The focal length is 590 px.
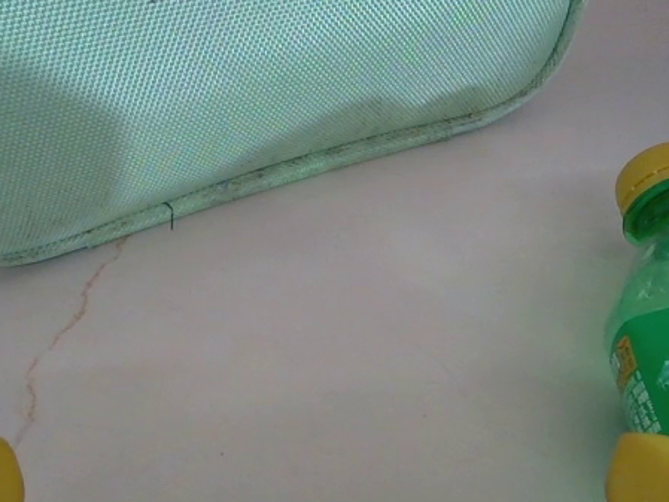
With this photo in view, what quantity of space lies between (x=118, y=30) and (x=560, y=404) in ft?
0.538

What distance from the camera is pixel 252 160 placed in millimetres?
211

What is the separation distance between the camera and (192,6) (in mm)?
164

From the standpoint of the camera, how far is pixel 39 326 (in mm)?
196

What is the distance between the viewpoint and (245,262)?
0.691ft

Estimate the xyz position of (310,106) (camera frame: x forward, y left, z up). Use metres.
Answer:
(0.203, 0.008, 0.050)

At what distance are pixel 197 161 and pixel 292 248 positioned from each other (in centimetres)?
4.6

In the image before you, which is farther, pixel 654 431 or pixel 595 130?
pixel 595 130

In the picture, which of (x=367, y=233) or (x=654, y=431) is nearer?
(x=654, y=431)

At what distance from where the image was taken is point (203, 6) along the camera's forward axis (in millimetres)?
165

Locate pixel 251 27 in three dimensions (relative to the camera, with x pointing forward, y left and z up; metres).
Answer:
(0.175, 0.025, 0.067)

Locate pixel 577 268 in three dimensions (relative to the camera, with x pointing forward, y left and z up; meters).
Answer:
(0.202, -0.082, -0.006)

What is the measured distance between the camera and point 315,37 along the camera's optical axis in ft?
0.607

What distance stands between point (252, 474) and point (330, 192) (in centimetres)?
11.3

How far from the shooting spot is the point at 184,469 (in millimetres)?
161

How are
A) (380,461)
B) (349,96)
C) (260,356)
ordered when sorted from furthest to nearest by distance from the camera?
(349,96) > (260,356) > (380,461)

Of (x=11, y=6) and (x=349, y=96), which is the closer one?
(x=11, y=6)

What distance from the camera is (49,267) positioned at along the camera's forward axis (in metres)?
0.214

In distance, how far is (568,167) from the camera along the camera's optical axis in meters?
0.235

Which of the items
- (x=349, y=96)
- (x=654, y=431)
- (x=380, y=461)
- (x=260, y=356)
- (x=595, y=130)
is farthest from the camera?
(x=595, y=130)

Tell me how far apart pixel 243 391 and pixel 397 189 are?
101 mm

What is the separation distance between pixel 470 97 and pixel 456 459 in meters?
0.136

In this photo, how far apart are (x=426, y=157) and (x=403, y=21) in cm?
6.4
